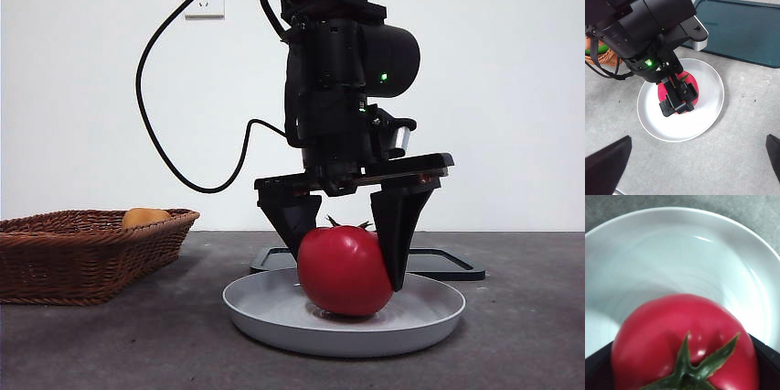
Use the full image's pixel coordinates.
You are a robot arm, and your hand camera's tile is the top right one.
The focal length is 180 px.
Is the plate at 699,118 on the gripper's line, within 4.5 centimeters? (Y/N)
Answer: N
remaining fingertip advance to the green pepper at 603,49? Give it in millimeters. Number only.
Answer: 367
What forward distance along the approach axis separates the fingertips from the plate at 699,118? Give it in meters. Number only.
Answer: 0.215
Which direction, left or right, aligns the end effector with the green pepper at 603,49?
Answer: left
